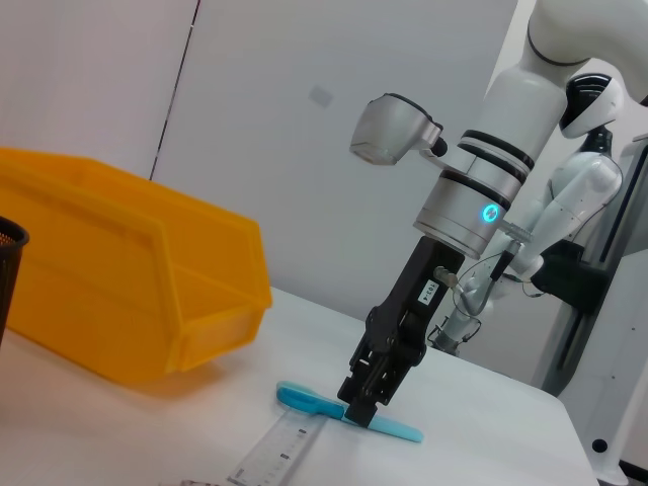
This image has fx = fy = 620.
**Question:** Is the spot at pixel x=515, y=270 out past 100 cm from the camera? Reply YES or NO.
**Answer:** YES

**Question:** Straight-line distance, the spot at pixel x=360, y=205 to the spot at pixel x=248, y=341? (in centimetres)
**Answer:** 37.3 cm

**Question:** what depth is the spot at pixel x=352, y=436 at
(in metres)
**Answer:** 0.464 m

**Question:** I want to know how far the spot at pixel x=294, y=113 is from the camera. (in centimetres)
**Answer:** 83.9 cm

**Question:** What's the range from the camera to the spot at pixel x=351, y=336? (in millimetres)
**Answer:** 713 mm

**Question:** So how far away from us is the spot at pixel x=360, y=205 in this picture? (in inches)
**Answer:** 32.9 in

